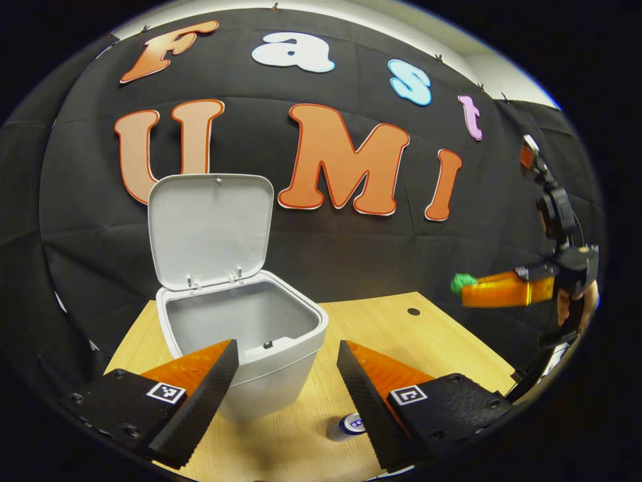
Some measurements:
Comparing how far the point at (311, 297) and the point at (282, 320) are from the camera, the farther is the point at (311, 297).
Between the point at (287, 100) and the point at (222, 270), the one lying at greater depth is the point at (287, 100).
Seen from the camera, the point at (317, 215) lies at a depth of 59 cm.
